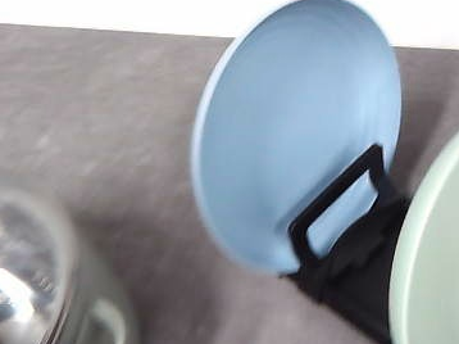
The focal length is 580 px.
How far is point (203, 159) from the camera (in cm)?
38.3
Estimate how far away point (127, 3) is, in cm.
73.0
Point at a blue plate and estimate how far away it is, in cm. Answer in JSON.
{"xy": [303, 93], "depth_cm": 43.8}
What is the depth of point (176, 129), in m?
0.631
